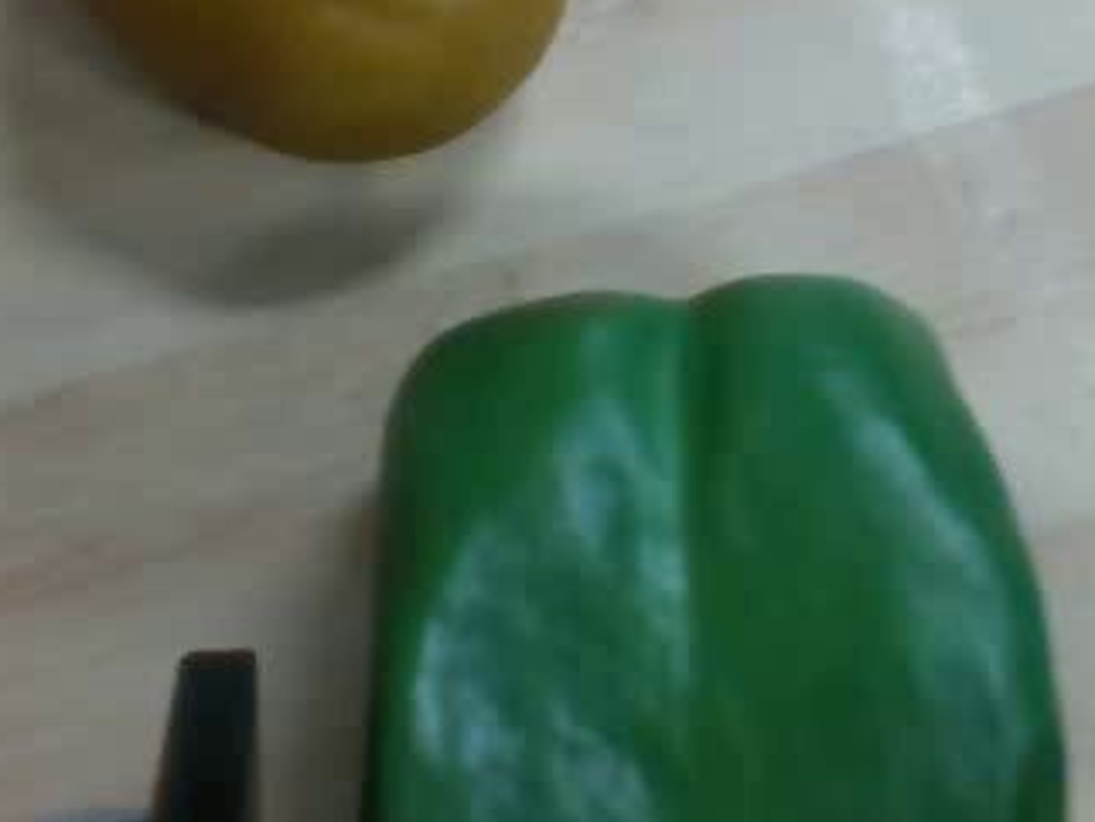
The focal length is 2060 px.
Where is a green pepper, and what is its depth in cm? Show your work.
Pixel: (721, 769)
Edge pixels: (377, 662), (1045, 654)
Size in the image = sqrt((1045 - 377)**2 + (662 - 654)**2) = 668 px
True size ~ 5.7 cm
Distance from the camera = focal length * true size / size in the image = 2060 * 5.7 / 668 = 17.6 cm
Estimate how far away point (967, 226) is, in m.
0.241
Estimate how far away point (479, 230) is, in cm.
24.5
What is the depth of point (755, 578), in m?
0.179
